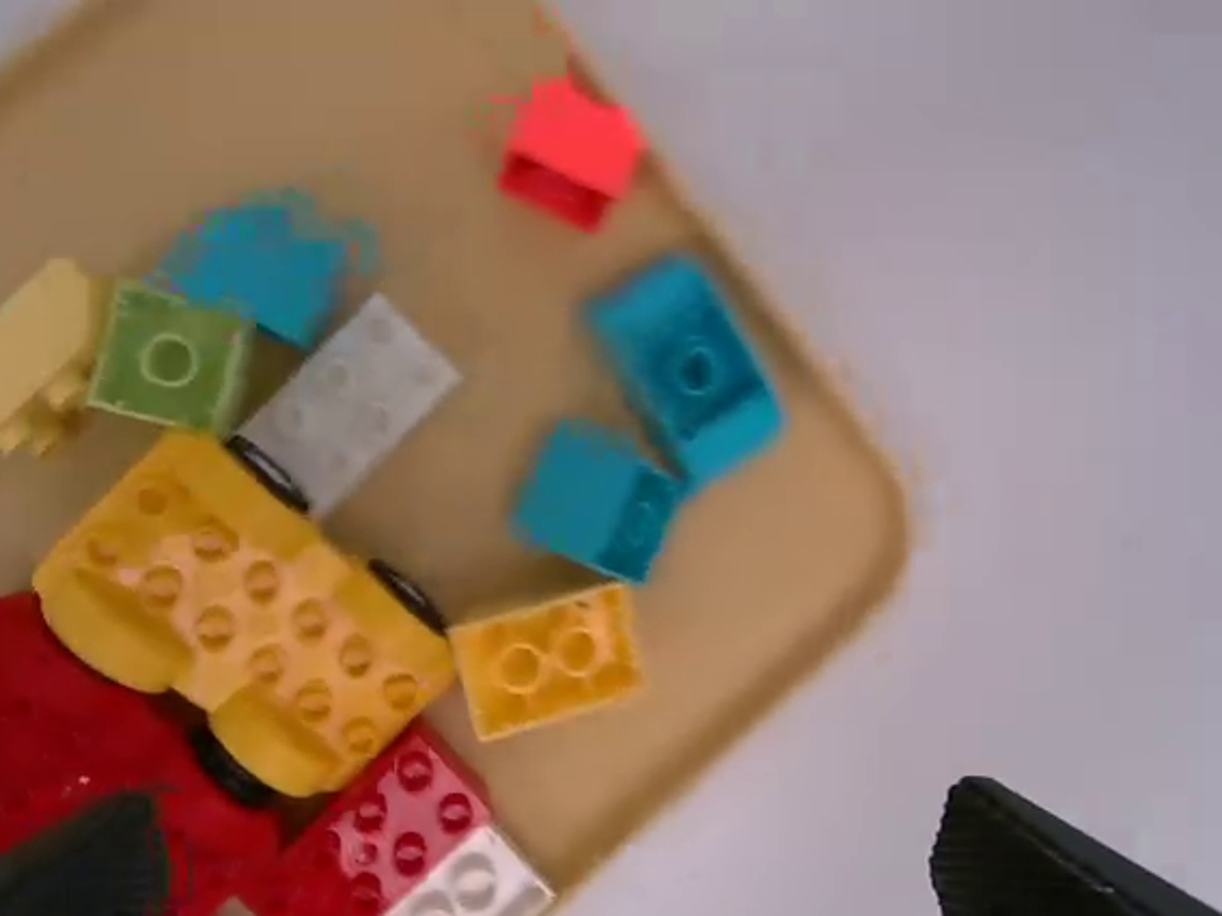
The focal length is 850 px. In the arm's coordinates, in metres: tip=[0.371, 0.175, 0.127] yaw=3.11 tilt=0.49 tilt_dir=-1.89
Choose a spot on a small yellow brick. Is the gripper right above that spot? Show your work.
Small yellow brick: at (548, 662)
Where the gripper would land: (479, 661)
Gap right in the image ~ 0.019 m
Gap up in the image ~ -0.001 m
Image right, in the arm's axes = (cos(yaw), sin(yaw)) = (cos(3.11), sin(3.11)) = (-1.000, 0.032)
Image up, in the arm's axes = (-sin(yaw), cos(yaw)) = (-0.032, -1.000)
Move = gap right * image right + gap up * image up = 0.019 * (-1.000, 0.032) + (-0.001) * (-0.032, -1.000) = (-0.019, 0.002) m
Target = tip + move = (0.371, 0.175) + (-0.019, 0.002) = (0.352, 0.177) m
Length of the move = sqrt((-0.019)**2 + 0.002**2) = 0.019 m
Lined up (within 0.02 m)? 0.019 < 0.02, so yes
